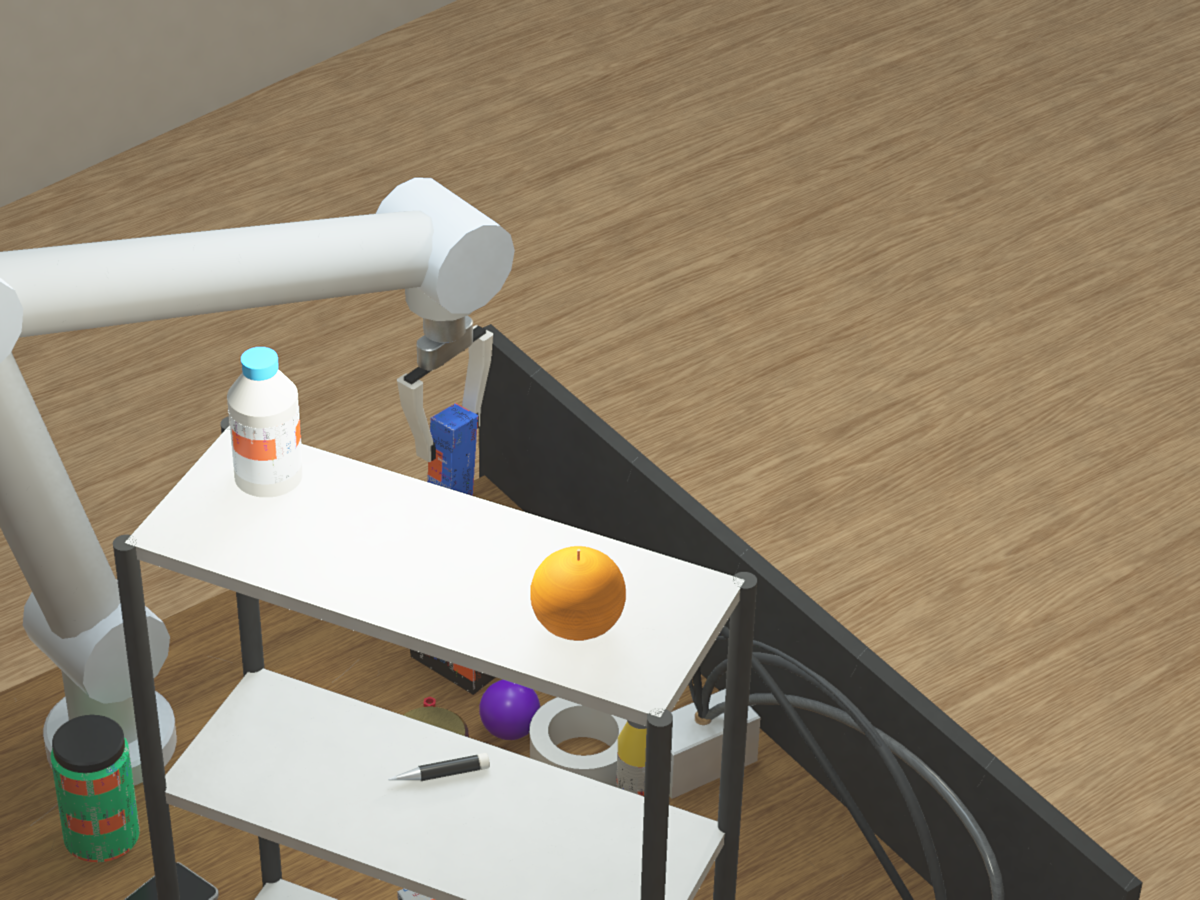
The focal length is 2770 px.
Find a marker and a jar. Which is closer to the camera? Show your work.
Marker: pixel (445, 768), depth ≈ 252.2 cm
Jar: pixel (94, 788), depth ≈ 278.4 cm
Comparison: 252.2 < 278.4
Closer to the camera: marker
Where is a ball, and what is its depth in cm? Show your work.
Location: (508, 709)
Edge pixels: (481, 702), (531, 718)
Size in the image = √((531 - 481)² + (718 - 702)²) = 52 px
True size ≈ 5.7 cm
Distance from the camera = focal length · true size / size in the image = 2770 · 5.7 / 52 = 303.6 cm
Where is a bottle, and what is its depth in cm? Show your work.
Location: (264, 427)
Edge pixels: (229, 425), (298, 419)
Size in the image = √((298 - 229)² + (425 - 419)²) = 69 px
True size ≈ 5.8 cm
Distance from the camera = focal length · true size / size in the image = 2770 · 5.8 / 69 = 232.8 cm
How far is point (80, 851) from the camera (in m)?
2.85
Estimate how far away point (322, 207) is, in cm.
497.0
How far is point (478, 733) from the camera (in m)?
3.01
